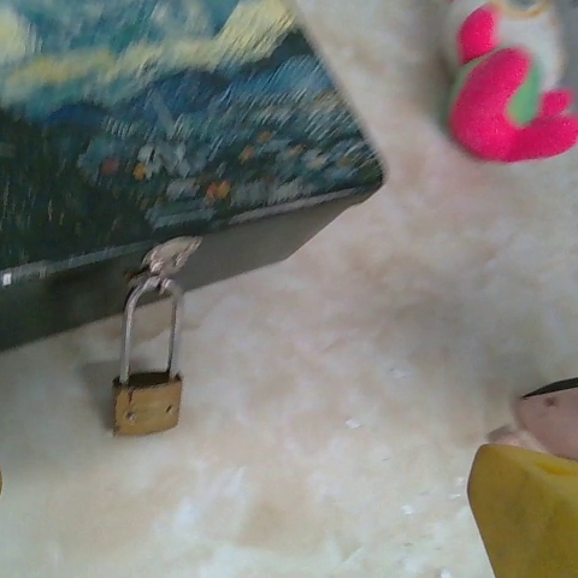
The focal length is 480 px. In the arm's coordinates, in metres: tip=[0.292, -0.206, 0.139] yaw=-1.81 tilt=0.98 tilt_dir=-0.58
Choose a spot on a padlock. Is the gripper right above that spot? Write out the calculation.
Padlock: at (146, 397)
Spot straight below the gripper: (94, 492)
Offset right in the picture ≈ 0.012 m
Offset up in the picture ≈ 0.037 m
Picture right, in the arm's axes = (cos(yaw), sin(yaw)) = (cos(-1.81), sin(-1.81)) = (-0.237, -0.972)
Picture up, in the arm's axes = (-sin(yaw), cos(yaw)) = (0.972, -0.237)
Move = offset right * picture right + offset up * picture up = 0.012 * (-0.237, -0.972) + 0.037 * (0.972, -0.237) = (0.033, -0.020) m
New position = tip + move = (0.292, -0.206) + (0.033, -0.020) = (0.325, -0.226) m
Distance to move = sqrt(0.033^2 + (-0.020)^2) = 0.039 m
Lined up (within 0.02 m)? 0.039 >= 0.02, so no
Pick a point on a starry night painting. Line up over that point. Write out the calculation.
Starry night painting: at (30, 133)
Spot straight below the gripper: (94, 492)
Offset right in the picture ≈ -0.053 m
Offset up in the picture ≈ 0.102 m
Picture right, in the arm's axes = (cos(yaw), sin(yaw)) = (cos(-1.81), sin(-1.81)) = (-0.237, -0.972)
Picture up, in the arm's axes = (-sin(yaw), cos(yaw)) = (0.972, -0.237)
Move = offset right * picture right + offset up * picture up = -0.053 * (-0.237, -0.972) + 0.102 * (0.972, -0.237) = (0.112, 0.027) m
New position = tip + move = (0.292, -0.206) + (0.112, 0.027) = (0.404, -0.179) m
Distance to move = sqrt(0.112^2 + 0.027^2) = 0.115 m
Lined up before moving (within 0.02 m)? 0.115 >= 0.02, so no
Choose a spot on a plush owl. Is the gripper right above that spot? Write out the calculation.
Plush owl: at (507, 107)
Spot straight below the gripper: (94, 492)
Offset right in the picture ≈ 0.279 m
Offset up in the picture ≈ 0.296 m
Picture right, in the arm's axes = (cos(yaw), sin(yaw)) = (cos(-1.81), sin(-1.81)) = (-0.237, -0.972)
Picture up, in the arm's axes = (-sin(yaw), cos(yaw)) = (0.972, -0.237)
Move = offset right * picture right + offset up * picture up = 0.279 * (-0.237, -0.972) + 0.296 * (0.972, -0.237) = (0.222, -0.341) m
New position = tip + move = (0.292, -0.206) + (0.222, -0.341) = (0.514, -0.547) m
Distance to move = sqrt(0.222^2 + (-0.341)^2) = 0.407 m
Lined up (within 0.02 m)? 0.407 >= 0.02, so no
